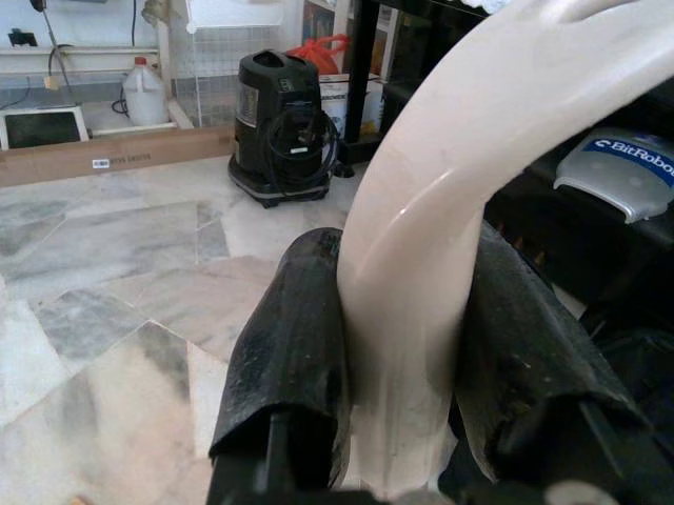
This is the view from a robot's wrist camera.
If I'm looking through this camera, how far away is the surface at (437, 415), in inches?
The camera is separated from the surface at (437, 415) by 3.1 in.
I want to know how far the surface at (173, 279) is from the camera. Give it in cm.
Relative to the camera, the surface at (173, 279) sits at a depth of 109.7 cm.
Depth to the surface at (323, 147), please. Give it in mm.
From the viewpoint of this photo, the surface at (323, 147) is 1324 mm away.
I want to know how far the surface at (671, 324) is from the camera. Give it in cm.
The surface at (671, 324) has a depth from the camera of 85.8 cm.
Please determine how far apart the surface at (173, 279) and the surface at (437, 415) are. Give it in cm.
As the crow flies, the surface at (173, 279) to the surface at (437, 415) is 110.8 cm.
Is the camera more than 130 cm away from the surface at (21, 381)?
no
